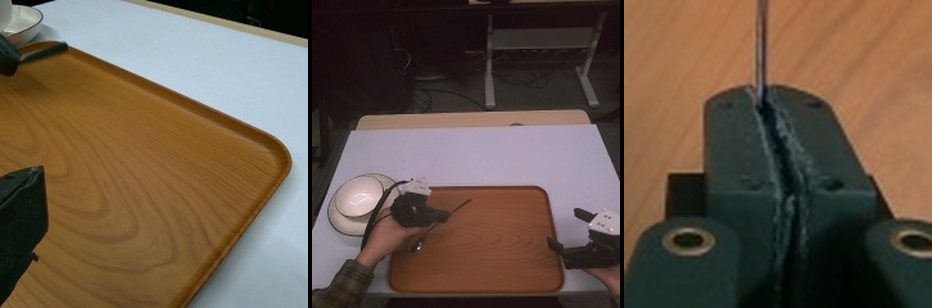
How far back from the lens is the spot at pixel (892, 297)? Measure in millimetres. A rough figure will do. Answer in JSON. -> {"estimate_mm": 66}
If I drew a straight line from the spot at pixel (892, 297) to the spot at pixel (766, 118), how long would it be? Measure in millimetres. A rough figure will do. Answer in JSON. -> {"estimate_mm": 45}
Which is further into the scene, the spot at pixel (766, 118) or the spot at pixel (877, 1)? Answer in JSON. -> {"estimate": "spot at pixel (877, 1)"}
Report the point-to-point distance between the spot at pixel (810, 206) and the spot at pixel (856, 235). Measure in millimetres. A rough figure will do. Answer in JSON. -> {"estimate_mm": 6}
